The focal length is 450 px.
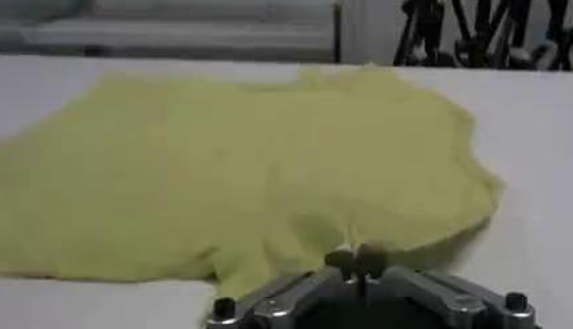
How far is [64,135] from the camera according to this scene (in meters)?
0.536

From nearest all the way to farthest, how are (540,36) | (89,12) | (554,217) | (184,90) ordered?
(554,217) → (184,90) → (540,36) → (89,12)

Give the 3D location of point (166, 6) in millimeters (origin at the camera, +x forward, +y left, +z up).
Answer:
(1558, 397, 534)

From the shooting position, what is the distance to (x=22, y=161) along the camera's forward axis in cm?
48.8

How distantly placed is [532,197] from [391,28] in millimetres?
1342

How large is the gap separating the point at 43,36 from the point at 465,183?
4.340 ft

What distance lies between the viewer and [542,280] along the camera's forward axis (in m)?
0.283

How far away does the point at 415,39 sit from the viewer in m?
1.201

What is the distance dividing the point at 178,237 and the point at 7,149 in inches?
11.04

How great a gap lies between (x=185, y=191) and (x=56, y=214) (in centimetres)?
10.3

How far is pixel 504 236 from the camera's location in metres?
0.328

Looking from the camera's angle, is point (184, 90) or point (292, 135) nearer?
point (292, 135)

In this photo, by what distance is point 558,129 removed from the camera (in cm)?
48.6

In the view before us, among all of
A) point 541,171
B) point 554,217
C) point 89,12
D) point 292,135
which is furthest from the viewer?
point 89,12

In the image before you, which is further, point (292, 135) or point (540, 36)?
point (540, 36)

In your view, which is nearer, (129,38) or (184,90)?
(184,90)

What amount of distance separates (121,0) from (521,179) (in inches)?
61.70

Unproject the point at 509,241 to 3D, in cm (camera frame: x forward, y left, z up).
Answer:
(32.1, -17.1, -5.9)

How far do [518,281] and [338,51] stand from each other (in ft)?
2.795

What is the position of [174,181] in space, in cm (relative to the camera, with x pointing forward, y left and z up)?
(43.0, 10.2, -1.6)

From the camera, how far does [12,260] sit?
0.346 metres

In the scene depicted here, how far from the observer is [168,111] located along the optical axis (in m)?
0.588

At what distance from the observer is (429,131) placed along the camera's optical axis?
0.494m
